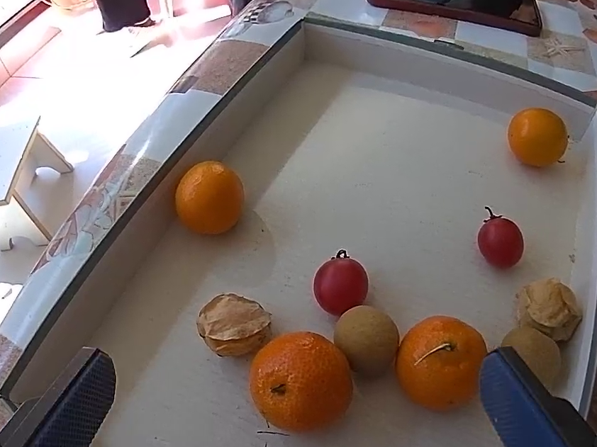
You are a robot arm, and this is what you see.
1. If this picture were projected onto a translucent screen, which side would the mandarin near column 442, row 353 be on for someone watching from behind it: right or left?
left
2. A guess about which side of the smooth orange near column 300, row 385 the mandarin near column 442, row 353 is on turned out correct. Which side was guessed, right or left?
right
